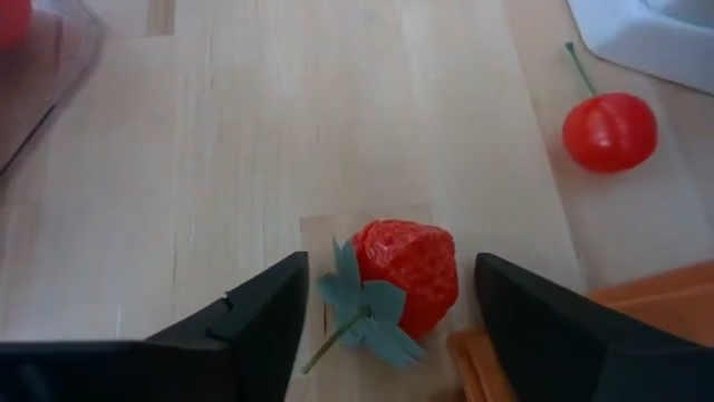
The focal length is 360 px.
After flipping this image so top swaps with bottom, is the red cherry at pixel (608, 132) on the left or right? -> right
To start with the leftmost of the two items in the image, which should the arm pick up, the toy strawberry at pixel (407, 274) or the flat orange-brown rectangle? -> the toy strawberry
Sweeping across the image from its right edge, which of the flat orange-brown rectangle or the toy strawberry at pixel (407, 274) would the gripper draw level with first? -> the flat orange-brown rectangle
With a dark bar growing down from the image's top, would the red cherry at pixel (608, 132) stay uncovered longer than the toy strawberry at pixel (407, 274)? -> no
